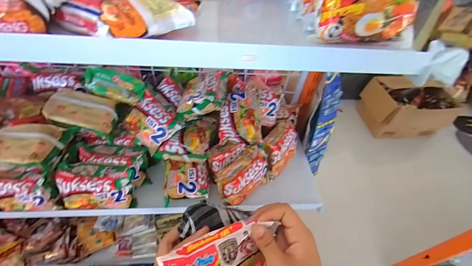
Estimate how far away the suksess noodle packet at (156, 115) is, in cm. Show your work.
Opposite edges: (144, 90), (181, 128)
Real size ≈ 12.9 cm
Apparent size = √((181 - 144)² + (128 - 90)²) = 53 px
Focal length ≈ 240 px
Distance from the camera = focal length · real size / apparent size = 240 · 12.9 / 53 = 58.4 cm
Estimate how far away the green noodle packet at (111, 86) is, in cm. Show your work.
Opposite edges: (84, 75), (144, 93)
Real size ≈ 15.1 cm
Apparent size = √((144 - 84)² + (93 - 75)²) = 63 px
Distance from the camera = focal length · real size / apparent size = 240 · 15.1 / 63 = 57.5 cm
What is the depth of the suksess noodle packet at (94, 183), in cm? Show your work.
Opposite edges: (55, 184), (133, 187)
Real size ≈ 16.9 cm
Apparent size = √((133 - 55)² + (187 - 184)²) = 78 px
Distance from the camera = focal length · real size / apparent size = 240 · 16.9 / 78 = 52.0 cm
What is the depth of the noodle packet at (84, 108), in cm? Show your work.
Opposite edges: (46, 102), (118, 118)
Real size ≈ 17.1 cm
Apparent size = √((118 - 46)² + (118 - 102)²) = 74 px
Distance from the camera = focal length · real size / apparent size = 240 · 17.1 / 74 = 55.5 cm
